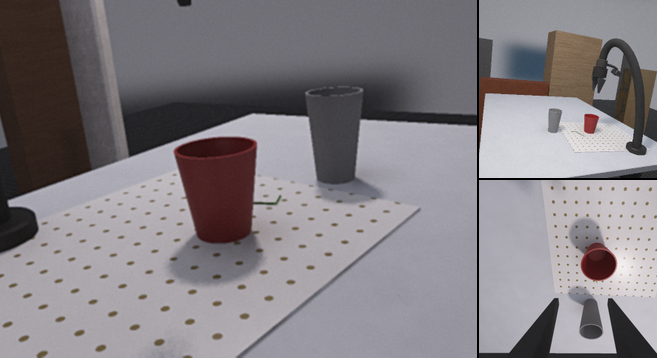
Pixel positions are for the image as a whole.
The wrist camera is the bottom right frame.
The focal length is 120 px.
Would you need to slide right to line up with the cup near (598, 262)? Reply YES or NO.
YES
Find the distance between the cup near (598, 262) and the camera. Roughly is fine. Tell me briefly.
About 329 millimetres from the camera.
